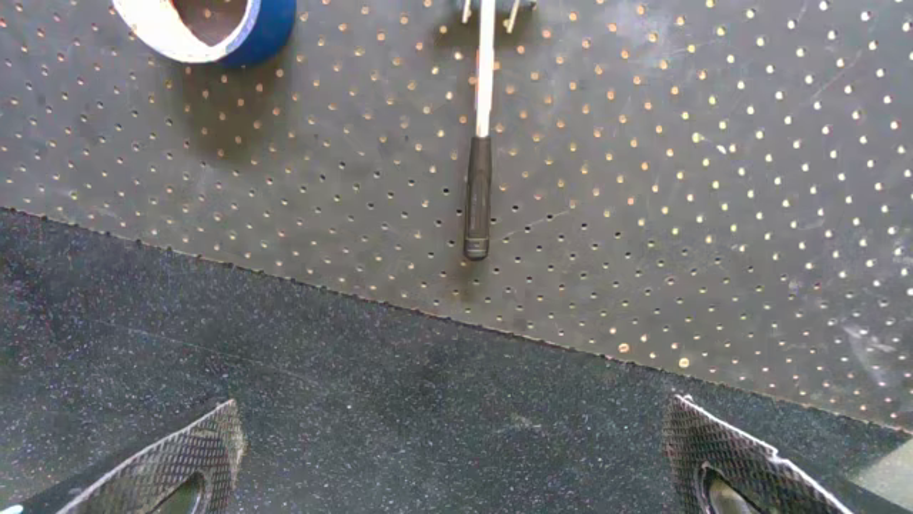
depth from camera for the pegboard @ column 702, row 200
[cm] 32.7 centimetres
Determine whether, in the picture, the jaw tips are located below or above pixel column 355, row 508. above
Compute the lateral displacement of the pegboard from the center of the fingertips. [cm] right: 17.0 centimetres
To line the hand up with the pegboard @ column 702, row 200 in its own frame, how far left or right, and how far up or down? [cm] right: 17.0 centimetres, then down: 4.4 centimetres
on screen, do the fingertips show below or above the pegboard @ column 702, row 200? below
